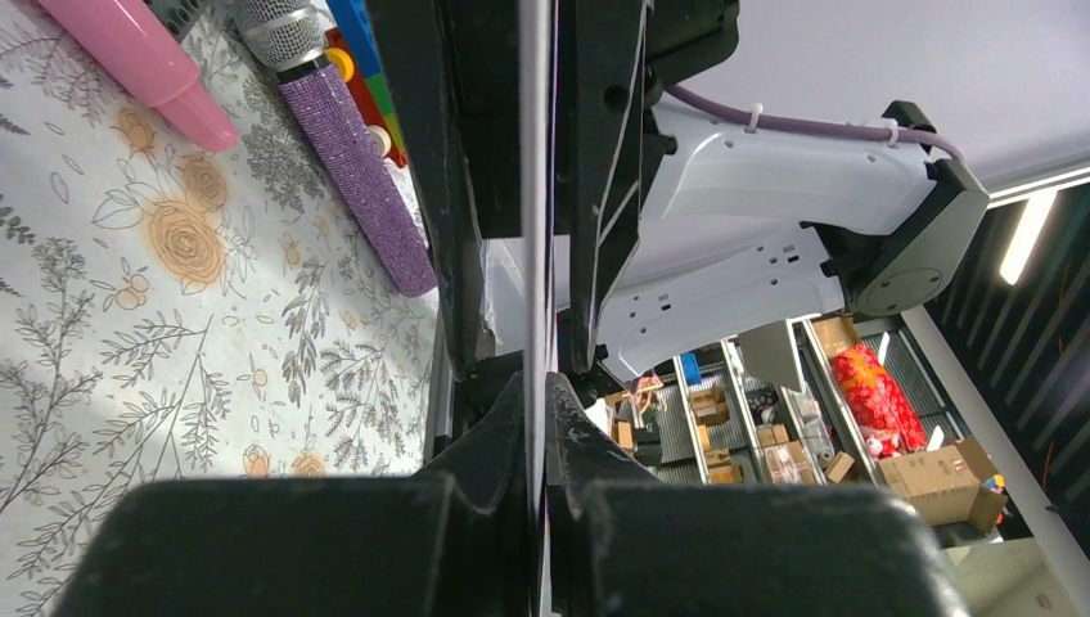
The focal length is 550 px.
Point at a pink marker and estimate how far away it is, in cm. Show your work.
Position in the image: (161, 90)
Opposite edges: (123, 85), (171, 37)
Size in the image = sqrt((171 - 123)**2 + (85 - 37)**2) = 68 px
Actual size ~ 3.1 cm
Distance from the camera = focal length * actual size / size in the image = 550 * 3.1 / 68 = 25.1 cm
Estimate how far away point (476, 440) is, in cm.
9.5
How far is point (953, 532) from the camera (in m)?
3.497
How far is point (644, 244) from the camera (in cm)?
84.3
